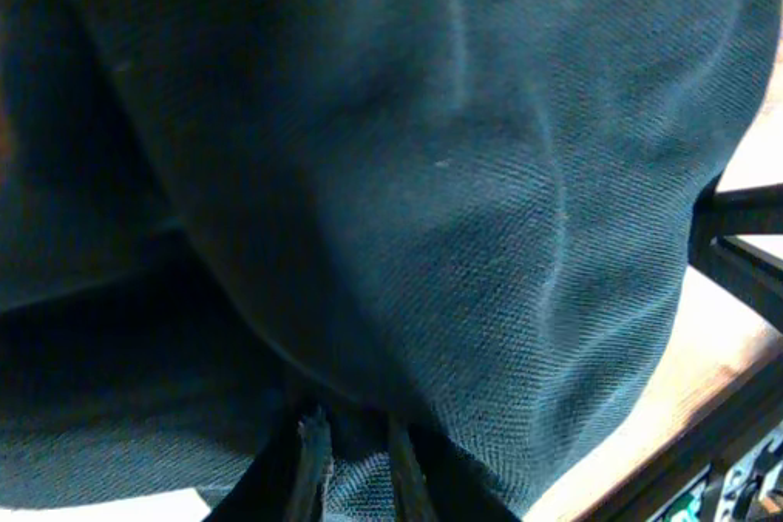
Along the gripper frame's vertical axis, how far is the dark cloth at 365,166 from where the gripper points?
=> 42 mm up
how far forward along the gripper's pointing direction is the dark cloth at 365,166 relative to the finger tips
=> approx. 26 mm
